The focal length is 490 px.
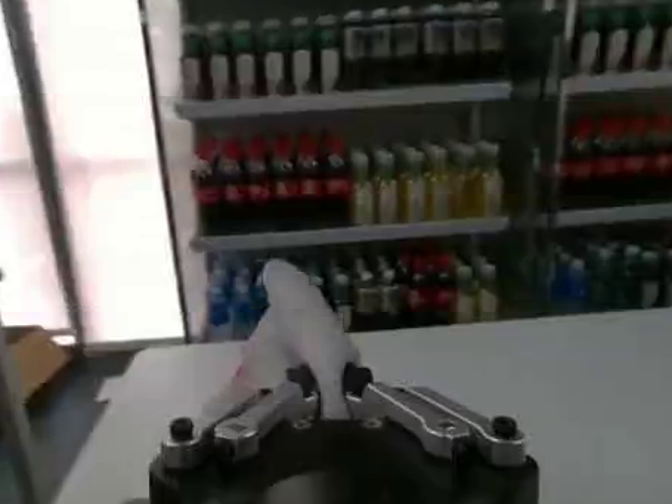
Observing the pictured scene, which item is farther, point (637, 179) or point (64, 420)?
point (64, 420)

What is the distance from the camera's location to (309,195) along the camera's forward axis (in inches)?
52.10

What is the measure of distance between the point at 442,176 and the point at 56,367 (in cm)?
168.5

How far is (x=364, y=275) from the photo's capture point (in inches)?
55.28

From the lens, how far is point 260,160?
1.314 meters

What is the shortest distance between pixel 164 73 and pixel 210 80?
0.121 meters

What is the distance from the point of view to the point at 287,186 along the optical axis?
1.310 metres

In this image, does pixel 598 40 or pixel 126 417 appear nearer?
pixel 126 417

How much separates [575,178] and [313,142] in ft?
2.402

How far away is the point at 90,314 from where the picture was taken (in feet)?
6.684

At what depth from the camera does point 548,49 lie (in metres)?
1.158

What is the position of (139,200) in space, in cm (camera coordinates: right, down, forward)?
(-79.4, -20.9, 191.2)

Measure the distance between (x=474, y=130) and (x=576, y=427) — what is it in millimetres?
1358

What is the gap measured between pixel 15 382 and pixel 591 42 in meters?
1.632

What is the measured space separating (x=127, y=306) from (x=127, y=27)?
1113 millimetres

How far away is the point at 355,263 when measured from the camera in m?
1.494

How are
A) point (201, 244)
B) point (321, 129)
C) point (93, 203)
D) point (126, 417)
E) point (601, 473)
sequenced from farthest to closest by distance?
point (93, 203) > point (321, 129) > point (201, 244) > point (126, 417) > point (601, 473)

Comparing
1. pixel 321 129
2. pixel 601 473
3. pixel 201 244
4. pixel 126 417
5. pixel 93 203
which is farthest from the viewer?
pixel 93 203

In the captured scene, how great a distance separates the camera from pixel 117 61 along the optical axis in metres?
1.753

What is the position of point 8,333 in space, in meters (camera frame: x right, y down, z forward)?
(-1.401, 0.347, 1.964)

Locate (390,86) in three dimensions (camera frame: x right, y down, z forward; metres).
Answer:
(0.144, -0.444, 1.327)

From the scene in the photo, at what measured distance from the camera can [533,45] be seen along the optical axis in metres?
1.197

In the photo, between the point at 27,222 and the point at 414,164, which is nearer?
the point at 414,164
